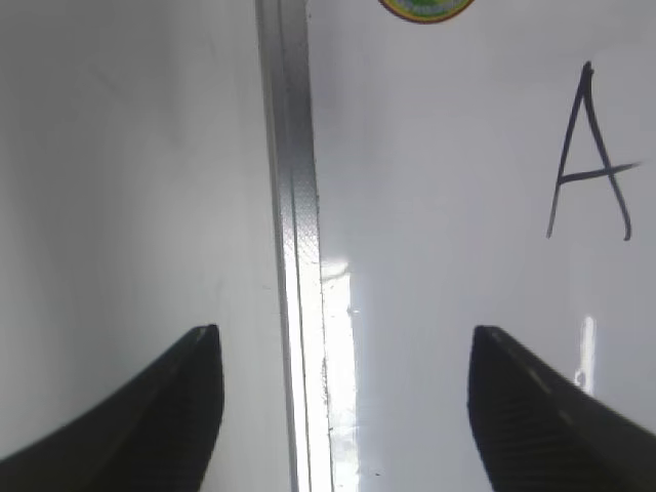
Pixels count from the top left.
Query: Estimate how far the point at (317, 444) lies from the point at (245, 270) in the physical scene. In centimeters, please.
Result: about 9cm
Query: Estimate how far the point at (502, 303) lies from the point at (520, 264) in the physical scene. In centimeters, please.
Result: about 2cm
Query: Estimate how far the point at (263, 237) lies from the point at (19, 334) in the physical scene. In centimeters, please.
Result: about 11cm
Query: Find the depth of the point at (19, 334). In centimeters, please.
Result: about 22cm
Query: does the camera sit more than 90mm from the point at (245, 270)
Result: yes
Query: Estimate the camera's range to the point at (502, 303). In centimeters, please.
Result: about 24cm
